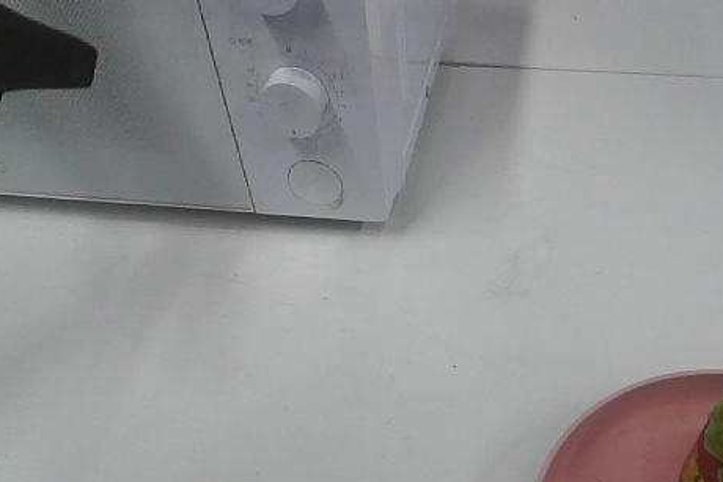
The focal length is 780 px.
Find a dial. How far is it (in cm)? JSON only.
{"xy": [297, 110], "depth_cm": 45.7}
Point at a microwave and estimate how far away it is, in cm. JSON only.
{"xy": [241, 105], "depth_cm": 47.8}
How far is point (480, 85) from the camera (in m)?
0.67
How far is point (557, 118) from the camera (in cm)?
64.0
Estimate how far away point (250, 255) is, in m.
0.53
